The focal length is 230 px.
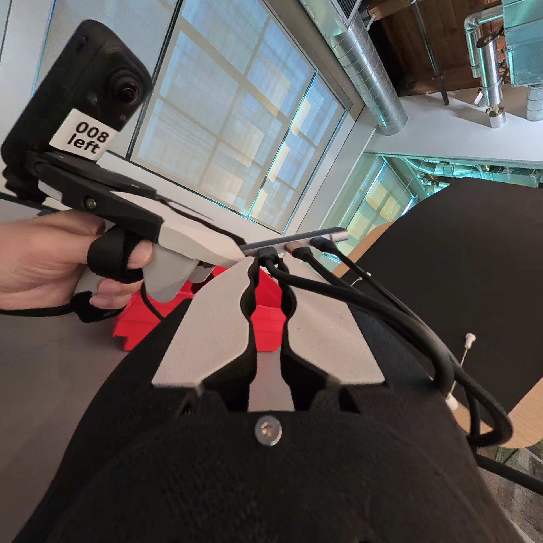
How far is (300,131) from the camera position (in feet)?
10.390

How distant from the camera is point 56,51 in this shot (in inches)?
71.85

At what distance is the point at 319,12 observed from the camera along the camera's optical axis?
1.960m

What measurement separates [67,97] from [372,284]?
0.225 metres

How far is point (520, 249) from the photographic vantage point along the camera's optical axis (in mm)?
347

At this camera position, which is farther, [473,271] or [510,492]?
[510,492]

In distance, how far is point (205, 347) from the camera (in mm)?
74

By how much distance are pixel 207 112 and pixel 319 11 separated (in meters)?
1.343

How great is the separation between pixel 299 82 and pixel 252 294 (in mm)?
3669

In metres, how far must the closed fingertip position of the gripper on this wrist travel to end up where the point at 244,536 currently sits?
0.119

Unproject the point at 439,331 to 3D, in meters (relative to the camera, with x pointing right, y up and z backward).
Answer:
(0.243, -0.088, -0.330)

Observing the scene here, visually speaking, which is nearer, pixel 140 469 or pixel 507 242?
pixel 140 469

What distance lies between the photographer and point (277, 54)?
2.616 metres

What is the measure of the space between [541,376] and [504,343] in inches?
1.67

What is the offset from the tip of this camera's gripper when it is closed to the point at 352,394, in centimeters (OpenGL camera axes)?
(2.3, -4.0, 8.4)

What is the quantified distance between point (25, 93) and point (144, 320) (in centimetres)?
276.0

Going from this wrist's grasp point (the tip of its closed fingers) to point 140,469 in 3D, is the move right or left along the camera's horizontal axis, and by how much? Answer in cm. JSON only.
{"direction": "left", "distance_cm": 2.4}

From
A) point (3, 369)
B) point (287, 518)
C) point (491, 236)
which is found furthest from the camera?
point (491, 236)

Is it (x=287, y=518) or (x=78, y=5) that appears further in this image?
(x=78, y=5)

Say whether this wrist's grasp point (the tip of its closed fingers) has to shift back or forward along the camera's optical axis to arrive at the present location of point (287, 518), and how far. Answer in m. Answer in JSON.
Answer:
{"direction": "back", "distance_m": 0.106}

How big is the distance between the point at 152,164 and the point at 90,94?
2816mm

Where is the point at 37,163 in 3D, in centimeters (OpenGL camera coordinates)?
(-13.6, 6.3, -13.2)

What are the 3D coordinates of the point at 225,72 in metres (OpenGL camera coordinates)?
(-0.494, 2.139, -2.450)

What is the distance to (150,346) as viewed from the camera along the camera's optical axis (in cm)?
7.4

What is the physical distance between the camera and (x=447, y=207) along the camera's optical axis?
0.458m

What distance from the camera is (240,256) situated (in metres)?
0.144

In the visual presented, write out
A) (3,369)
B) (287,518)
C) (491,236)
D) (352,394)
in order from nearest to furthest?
1. (287,518)
2. (352,394)
3. (3,369)
4. (491,236)
